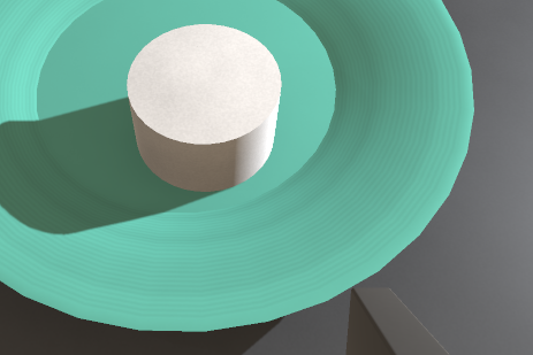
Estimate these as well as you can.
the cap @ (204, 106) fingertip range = 71 millimeters
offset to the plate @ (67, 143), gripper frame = left 32 millimeters, up 16 millimeters, forward 88 millimeters
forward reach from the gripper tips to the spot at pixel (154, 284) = 42 millimeters
